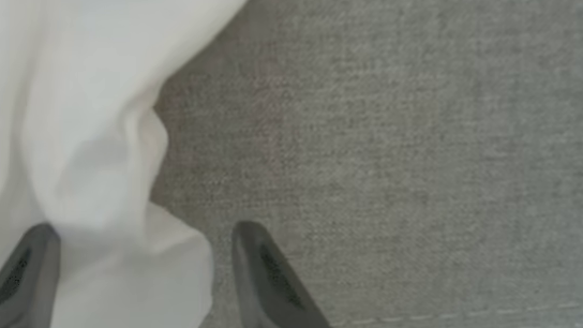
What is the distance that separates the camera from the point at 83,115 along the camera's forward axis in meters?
0.088

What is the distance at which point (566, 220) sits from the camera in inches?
4.81

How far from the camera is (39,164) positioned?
8.9 cm

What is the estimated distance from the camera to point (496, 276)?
0.126m

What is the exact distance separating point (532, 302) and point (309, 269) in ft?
0.170

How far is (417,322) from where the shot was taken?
129mm

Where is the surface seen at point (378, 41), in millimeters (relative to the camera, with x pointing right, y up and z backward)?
(15, 22, -102)

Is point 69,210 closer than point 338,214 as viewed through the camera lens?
Yes

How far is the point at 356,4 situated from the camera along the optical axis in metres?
0.100

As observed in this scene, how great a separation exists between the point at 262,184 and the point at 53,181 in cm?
4.1

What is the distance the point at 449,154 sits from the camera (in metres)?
0.112

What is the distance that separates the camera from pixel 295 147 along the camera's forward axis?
0.106m

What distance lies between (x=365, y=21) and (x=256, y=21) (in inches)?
0.77

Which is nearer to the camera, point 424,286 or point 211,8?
point 211,8

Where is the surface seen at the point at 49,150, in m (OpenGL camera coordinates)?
(-0.043, 0.003, -0.089)

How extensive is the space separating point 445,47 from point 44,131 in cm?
7.4

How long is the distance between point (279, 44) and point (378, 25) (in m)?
0.018

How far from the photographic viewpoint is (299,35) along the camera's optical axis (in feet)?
0.326

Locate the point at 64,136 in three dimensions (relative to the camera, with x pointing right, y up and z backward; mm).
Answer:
(-40, 5, -88)

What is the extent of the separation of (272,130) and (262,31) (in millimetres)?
19

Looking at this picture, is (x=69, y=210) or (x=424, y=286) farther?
(x=424, y=286)
